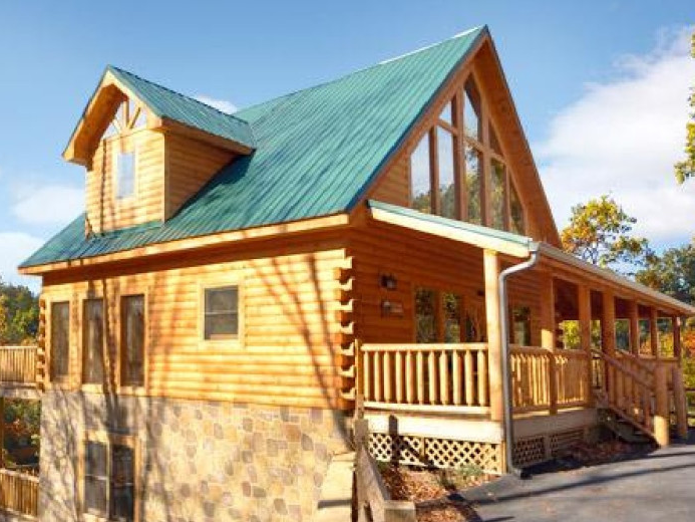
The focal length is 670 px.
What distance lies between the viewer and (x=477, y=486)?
9680mm

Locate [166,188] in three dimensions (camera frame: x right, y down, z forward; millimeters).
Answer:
(-4052, -1633, 14936)

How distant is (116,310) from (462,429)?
9171 mm

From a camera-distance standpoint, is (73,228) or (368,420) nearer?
(368,420)

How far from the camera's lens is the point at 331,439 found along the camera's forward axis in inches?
455

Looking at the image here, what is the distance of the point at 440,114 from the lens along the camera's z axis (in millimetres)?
14885

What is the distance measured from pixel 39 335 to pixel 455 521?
1405 cm

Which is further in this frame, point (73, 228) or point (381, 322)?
point (73, 228)

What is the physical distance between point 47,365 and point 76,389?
160cm

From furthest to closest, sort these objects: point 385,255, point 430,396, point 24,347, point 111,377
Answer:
point 24,347, point 111,377, point 385,255, point 430,396

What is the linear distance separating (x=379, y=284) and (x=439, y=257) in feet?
8.85

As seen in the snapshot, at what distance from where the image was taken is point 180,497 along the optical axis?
13995 millimetres

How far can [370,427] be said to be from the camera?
1128 centimetres

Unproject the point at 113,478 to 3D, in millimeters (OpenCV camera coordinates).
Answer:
(-5445, 5059, 15495)

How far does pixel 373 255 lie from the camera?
12.4 meters

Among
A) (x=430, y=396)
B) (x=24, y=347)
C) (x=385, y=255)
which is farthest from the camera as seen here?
(x=24, y=347)

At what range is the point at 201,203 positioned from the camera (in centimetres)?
1481

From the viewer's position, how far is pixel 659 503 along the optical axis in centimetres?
878

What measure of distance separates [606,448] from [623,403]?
4.58 feet

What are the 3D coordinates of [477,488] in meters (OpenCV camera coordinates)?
(1.87, 3.25, 9.56)

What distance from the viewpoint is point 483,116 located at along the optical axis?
1670 cm

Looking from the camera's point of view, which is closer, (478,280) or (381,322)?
(381,322)

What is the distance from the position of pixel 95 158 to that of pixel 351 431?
1016 centimetres
